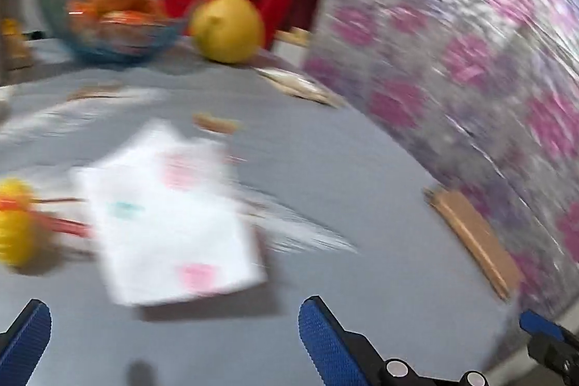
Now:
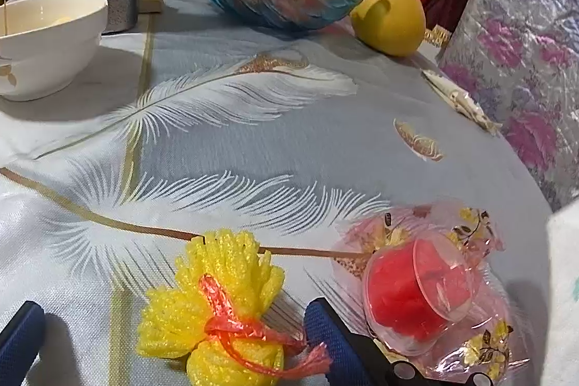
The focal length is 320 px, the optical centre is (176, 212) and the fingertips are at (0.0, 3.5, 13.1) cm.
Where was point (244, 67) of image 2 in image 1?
[69, 98]
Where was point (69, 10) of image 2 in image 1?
out of view
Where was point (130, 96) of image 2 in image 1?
out of view
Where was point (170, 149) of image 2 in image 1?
[4, 157]
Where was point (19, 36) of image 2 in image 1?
out of view
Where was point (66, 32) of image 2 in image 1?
out of view
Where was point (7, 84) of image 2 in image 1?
out of view
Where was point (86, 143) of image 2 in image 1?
out of view
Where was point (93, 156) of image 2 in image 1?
out of view
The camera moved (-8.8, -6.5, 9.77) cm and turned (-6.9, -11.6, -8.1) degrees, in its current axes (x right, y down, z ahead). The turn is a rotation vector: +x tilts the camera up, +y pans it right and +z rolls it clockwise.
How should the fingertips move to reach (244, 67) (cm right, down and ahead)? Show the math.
Match in image 1: (69, 98)
Lens distortion: too large to triangulate
Depth by eye ~ 23.9 cm
Right of the camera ~ 5.7 cm
Down from the camera ~ -12.0 cm
From the fingertips = (right, down, depth) - fingertips = (5.7, -12.0, 23.9) - (0.0, 3.5, 13.1) = (5.7, -15.5, 10.8) cm
Between the fingers? no
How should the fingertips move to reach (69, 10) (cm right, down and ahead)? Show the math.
Match in image 1: out of view, so can't triangulate
Depth by eye ~ 21.0 cm
Right of the camera ~ -8.6 cm
Down from the camera ~ -16.3 cm
From the fingertips = (right, down, depth) - fingertips = (-8.6, -16.3, 21.0) - (0.0, 3.5, 13.1) = (-8.6, -19.8, 7.9) cm
Between the fingers? no
